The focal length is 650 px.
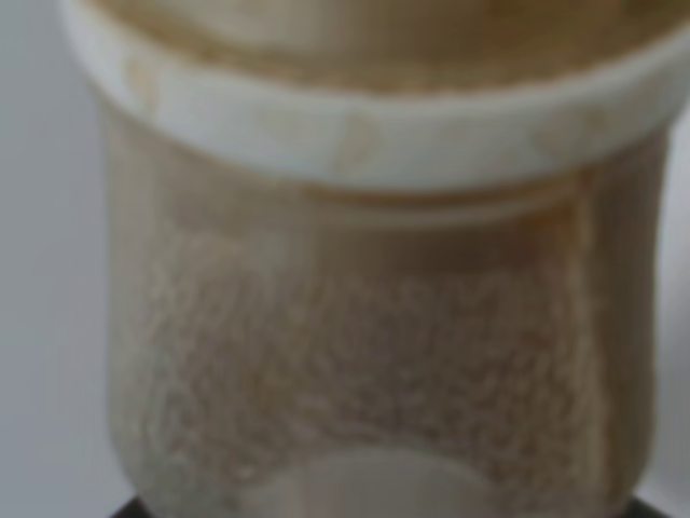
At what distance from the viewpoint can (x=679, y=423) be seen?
9.00 inches

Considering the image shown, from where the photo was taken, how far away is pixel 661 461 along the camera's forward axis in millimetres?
233

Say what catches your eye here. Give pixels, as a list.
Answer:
- bottle [366, 323]

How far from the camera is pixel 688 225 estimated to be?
215 millimetres

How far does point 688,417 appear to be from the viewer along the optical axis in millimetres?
226
